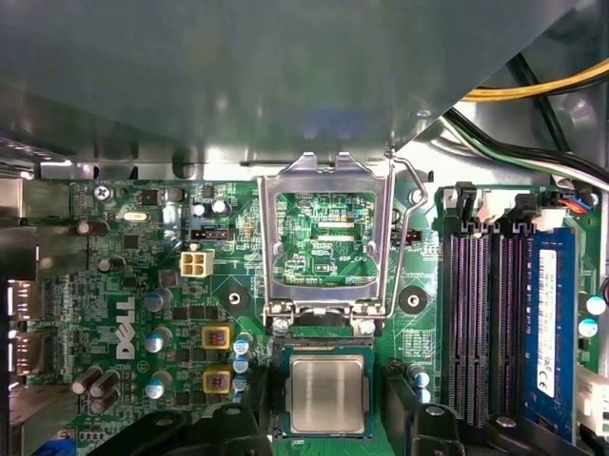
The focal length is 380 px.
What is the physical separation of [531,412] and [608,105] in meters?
0.138

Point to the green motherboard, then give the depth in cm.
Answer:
(143, 285), 15.9 cm

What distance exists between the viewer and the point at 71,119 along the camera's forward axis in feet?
0.328

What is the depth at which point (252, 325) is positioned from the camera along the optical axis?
15.8cm

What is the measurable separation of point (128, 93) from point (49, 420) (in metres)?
0.132

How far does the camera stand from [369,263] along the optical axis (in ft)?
0.520

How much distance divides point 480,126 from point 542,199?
0.041 m

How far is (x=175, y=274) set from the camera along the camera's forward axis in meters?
0.157

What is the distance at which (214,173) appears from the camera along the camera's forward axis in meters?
0.162

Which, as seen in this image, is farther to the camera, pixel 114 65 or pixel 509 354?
pixel 509 354

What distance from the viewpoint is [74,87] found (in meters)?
0.077

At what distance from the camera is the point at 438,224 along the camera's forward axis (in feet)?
0.520

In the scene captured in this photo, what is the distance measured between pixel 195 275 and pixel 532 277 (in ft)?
0.433

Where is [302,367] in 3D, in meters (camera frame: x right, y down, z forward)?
(0.000, 0.054, 0.152)

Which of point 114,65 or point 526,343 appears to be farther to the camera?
point 526,343

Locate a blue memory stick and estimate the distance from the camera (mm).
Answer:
(548,324), 137 mm

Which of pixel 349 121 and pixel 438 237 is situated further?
pixel 438 237

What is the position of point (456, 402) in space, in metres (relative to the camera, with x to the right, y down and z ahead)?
(0.064, 0.071, 0.156)

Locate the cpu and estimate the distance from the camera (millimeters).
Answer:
(327, 393), 152 millimeters

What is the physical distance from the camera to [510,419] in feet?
0.351
